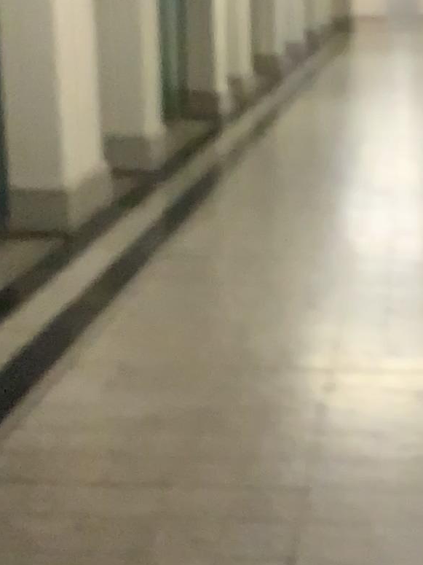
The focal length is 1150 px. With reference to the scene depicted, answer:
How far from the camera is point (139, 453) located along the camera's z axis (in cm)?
365

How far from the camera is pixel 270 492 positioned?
335cm

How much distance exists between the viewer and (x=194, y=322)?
4798 mm

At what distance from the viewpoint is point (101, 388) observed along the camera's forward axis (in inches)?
164

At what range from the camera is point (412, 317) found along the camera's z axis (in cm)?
477
